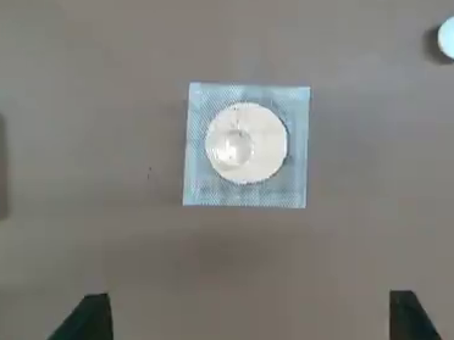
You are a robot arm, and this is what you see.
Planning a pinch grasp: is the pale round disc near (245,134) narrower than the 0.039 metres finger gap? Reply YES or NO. NO.
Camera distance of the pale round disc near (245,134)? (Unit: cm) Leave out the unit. 47.8
